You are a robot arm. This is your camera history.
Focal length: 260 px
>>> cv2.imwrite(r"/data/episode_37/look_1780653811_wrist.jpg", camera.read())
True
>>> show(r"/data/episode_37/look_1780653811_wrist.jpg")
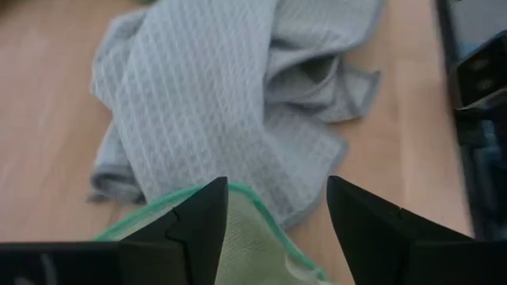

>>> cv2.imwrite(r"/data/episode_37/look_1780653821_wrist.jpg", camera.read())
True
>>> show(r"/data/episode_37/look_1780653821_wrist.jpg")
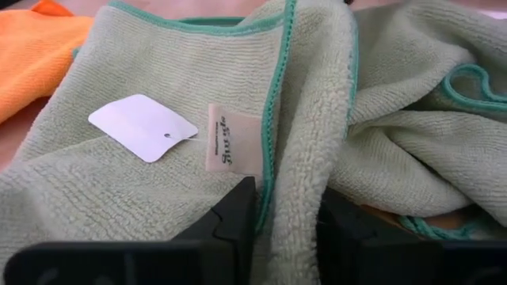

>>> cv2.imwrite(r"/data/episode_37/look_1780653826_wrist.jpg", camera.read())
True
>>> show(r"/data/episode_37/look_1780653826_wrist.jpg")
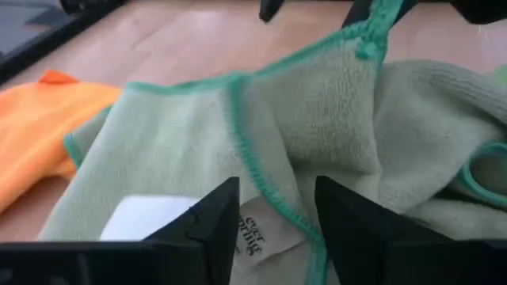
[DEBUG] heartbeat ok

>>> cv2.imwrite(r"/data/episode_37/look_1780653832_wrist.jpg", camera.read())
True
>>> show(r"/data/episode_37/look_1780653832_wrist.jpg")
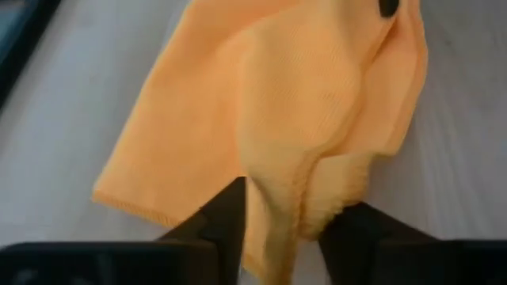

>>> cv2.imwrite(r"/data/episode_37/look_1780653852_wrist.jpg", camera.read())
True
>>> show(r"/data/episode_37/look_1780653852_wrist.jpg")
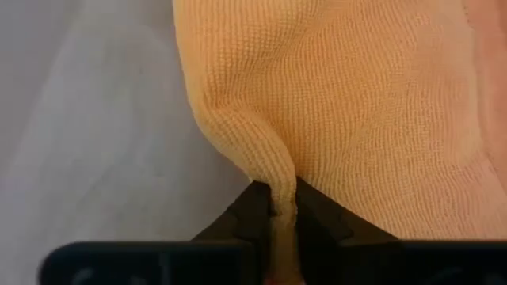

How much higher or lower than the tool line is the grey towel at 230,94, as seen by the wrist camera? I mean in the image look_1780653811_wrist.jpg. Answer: The up/down offset of the grey towel at 230,94 from the tool axis, in the end effector's frame, is 3.2 cm up.
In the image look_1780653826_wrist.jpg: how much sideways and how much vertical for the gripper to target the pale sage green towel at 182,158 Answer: For the TCP to aim directly at the pale sage green towel at 182,158, the required in-plane correction is 5.0 cm left and 0.0 cm up.
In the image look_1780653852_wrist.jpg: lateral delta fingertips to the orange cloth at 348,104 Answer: The lateral offset of the orange cloth at 348,104 from the gripper fingertips is 3.1 cm right.
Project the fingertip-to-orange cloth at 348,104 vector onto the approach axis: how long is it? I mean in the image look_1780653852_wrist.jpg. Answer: Moving straight along its axis, the tool tip reaches the level of the orange cloth at 348,104 after 1.7 cm.
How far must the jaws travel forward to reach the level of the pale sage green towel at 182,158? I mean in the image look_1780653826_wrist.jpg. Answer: For the fingertips to be even with the pale sage green towel at 182,158, the arm must advance 3.3 cm.
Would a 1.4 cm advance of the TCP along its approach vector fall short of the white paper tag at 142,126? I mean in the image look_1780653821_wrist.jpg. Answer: yes
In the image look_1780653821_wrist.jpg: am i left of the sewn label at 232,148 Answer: no
